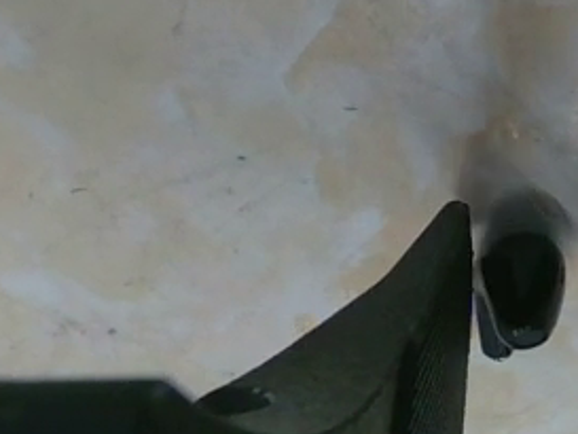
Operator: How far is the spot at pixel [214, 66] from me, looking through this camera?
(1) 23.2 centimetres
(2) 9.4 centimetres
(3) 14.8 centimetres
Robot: 3
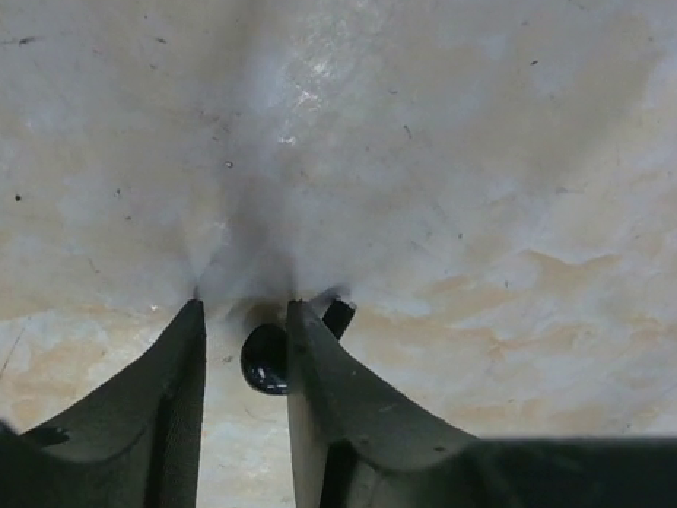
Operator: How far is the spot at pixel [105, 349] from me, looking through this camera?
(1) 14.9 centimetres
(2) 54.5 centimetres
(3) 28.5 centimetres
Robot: 1
